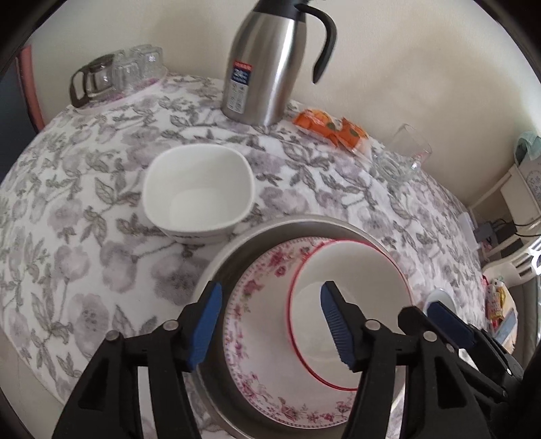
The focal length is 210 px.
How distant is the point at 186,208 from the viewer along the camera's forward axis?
238mm

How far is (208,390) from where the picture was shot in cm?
11.2

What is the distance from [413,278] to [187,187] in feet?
1.207

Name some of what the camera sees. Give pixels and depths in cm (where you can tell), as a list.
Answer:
- clear glass [404, 152]
- metal tray [216, 270]: 15.9 cm
- steel thermos jug [270, 68]: 24.9 cm
- square white bowl [198, 190]: 25.3 cm
- floral plate [256, 337]: 16.1 cm
- red-rimmed bowl [372, 281]: 17.3 cm

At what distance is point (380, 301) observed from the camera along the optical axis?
16.9 cm

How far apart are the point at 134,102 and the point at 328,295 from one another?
0.502 meters

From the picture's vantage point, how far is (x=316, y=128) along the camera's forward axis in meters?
0.342

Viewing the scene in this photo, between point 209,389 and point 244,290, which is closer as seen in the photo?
point 209,389

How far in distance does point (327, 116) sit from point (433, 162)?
15.93 inches

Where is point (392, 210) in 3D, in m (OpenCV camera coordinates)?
(0.221, -0.040, 0.328)

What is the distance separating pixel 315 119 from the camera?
33.9 centimetres

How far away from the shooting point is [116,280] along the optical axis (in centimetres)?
17.7

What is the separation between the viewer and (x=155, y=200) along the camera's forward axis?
0.186m

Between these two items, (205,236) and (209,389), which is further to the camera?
(205,236)

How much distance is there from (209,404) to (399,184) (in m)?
0.475

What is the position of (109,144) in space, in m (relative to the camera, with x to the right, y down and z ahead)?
(-0.276, -0.152, 0.252)

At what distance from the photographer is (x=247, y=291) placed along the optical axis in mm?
166

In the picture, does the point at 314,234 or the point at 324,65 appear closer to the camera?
the point at 314,234
